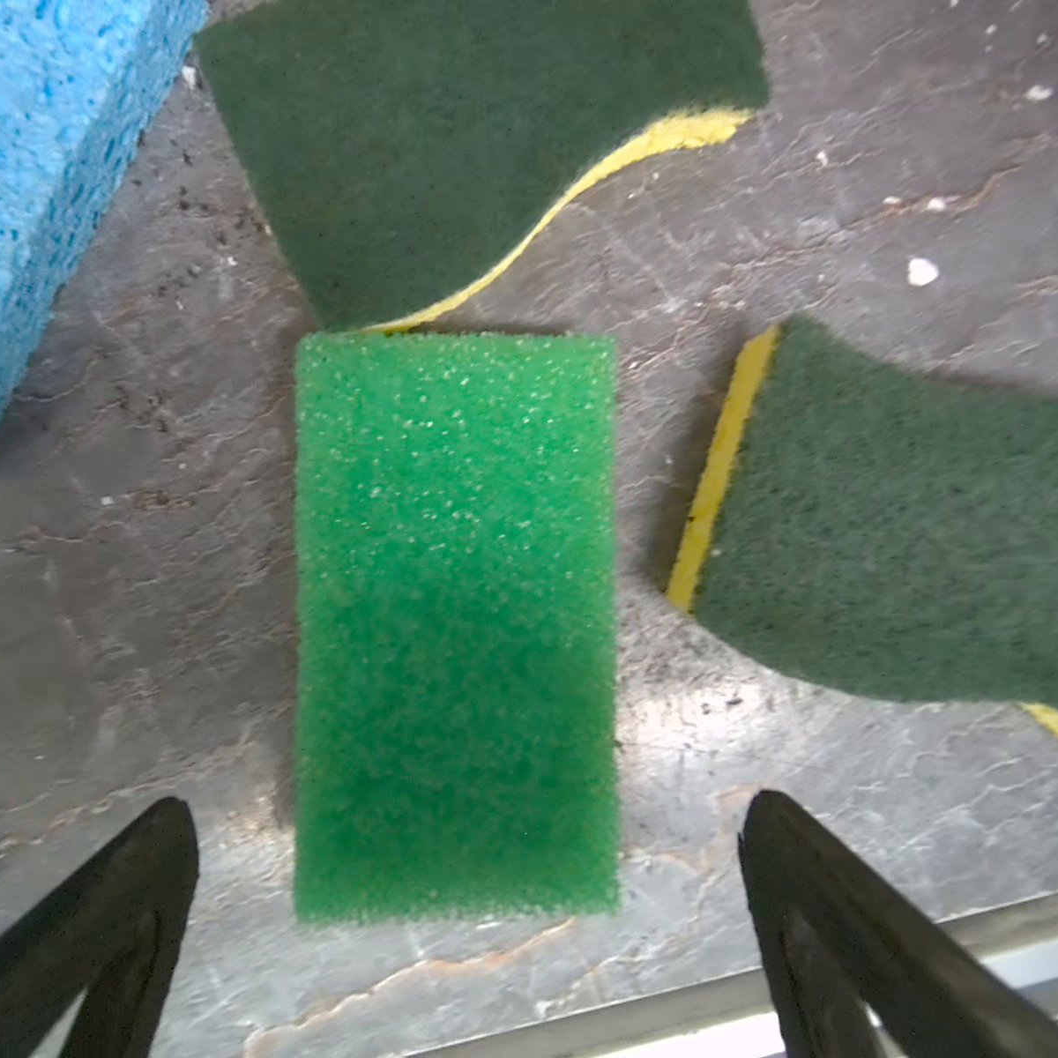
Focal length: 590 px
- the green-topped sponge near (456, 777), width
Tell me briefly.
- 6.5cm or so.
